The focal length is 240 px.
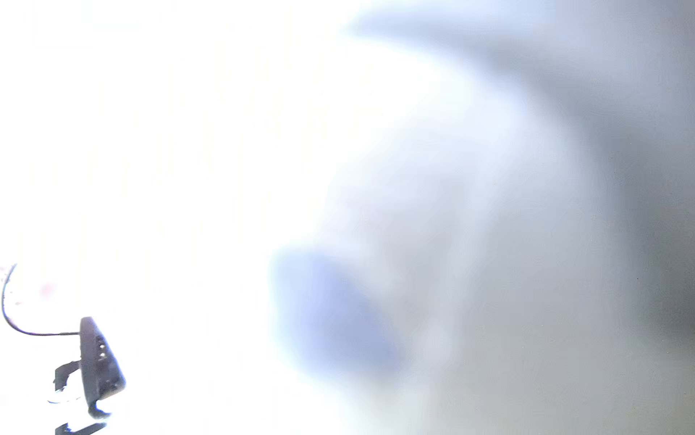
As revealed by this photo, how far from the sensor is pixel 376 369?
0.072 metres

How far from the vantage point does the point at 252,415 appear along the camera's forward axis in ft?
0.554

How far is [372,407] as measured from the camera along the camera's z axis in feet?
0.494

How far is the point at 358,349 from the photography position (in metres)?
0.142

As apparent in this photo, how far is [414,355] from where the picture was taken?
10.3cm

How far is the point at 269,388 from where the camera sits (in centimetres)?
12.5

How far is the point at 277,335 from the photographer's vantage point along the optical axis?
12.1 centimetres

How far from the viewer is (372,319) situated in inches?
4.35

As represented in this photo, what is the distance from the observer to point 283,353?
11.9cm
